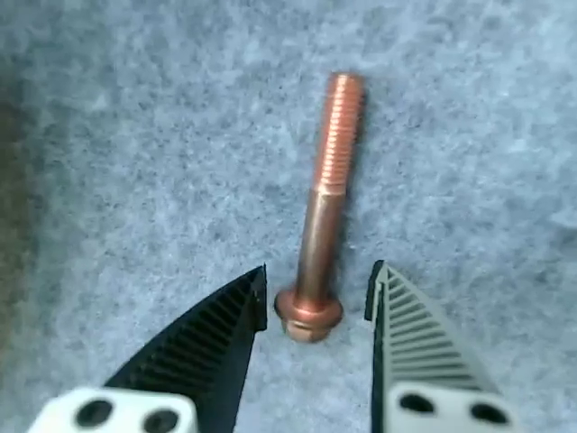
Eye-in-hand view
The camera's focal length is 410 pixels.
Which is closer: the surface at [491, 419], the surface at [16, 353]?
The surface at [491, 419].
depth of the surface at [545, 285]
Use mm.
123 mm.
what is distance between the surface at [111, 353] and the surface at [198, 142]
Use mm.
80 mm.
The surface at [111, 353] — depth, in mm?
137 mm.
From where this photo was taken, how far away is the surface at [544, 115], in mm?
103 mm.
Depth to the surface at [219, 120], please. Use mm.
105 mm.
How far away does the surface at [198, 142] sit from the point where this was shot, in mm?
108 mm.
